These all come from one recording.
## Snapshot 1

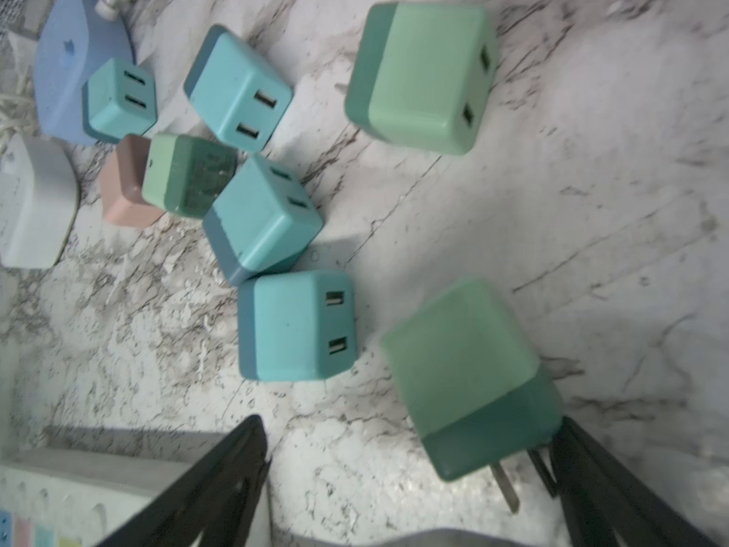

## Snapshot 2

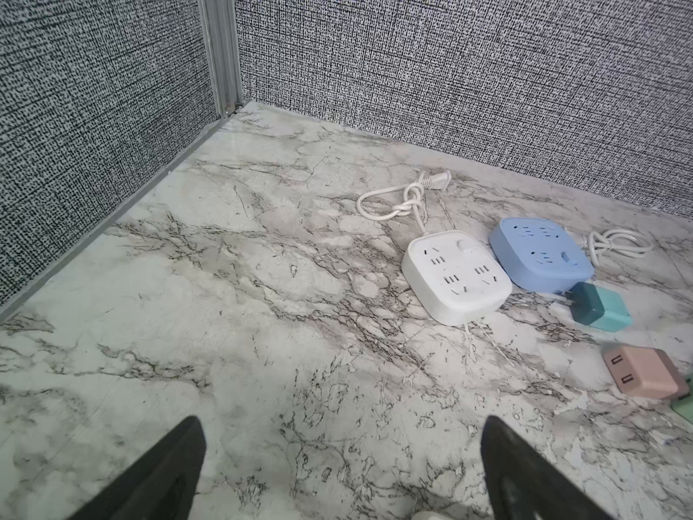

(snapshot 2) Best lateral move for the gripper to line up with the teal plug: right.
